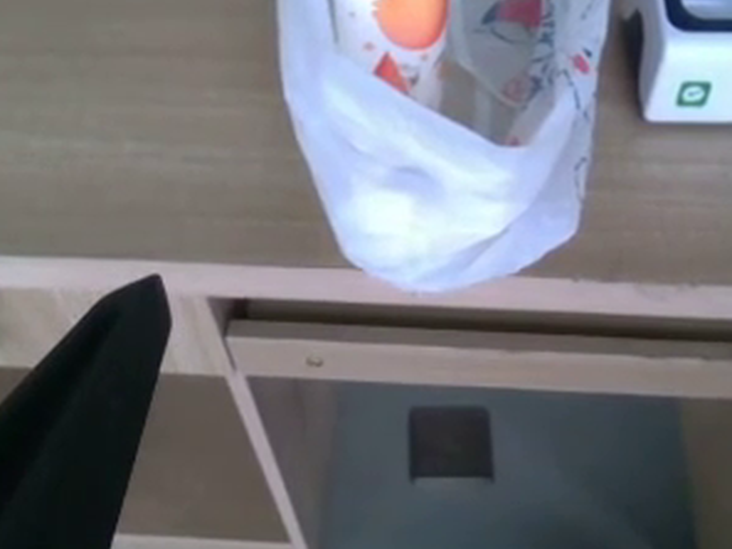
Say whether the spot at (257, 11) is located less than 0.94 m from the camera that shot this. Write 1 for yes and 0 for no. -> 1
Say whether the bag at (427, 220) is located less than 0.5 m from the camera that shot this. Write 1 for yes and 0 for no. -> 1
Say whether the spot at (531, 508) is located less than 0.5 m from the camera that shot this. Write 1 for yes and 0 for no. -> 0
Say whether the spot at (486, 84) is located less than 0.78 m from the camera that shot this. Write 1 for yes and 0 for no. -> 1
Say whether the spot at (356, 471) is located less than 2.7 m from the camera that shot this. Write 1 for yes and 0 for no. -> 1
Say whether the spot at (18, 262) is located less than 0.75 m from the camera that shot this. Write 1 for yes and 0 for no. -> 1
